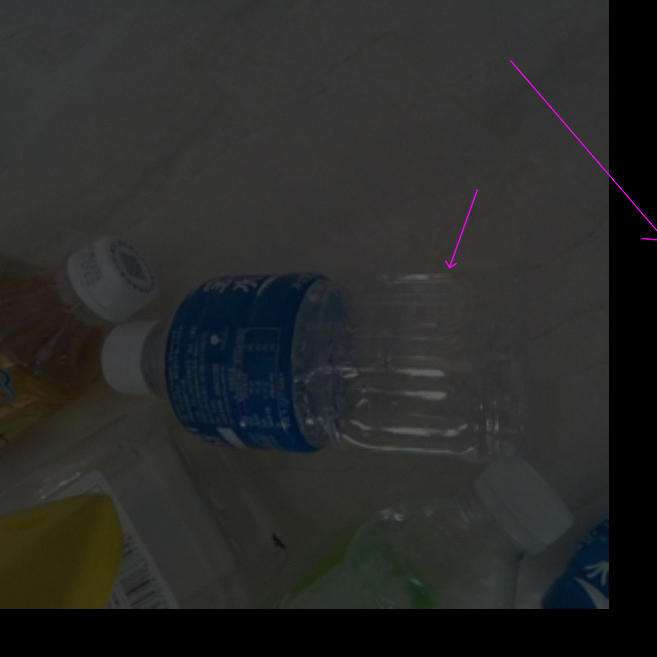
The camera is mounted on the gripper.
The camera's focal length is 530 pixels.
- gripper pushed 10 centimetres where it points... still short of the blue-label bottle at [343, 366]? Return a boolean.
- false
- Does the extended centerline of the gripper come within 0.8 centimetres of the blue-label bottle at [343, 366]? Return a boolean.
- false
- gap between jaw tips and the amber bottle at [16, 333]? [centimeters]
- approx. 16.5 centimetres
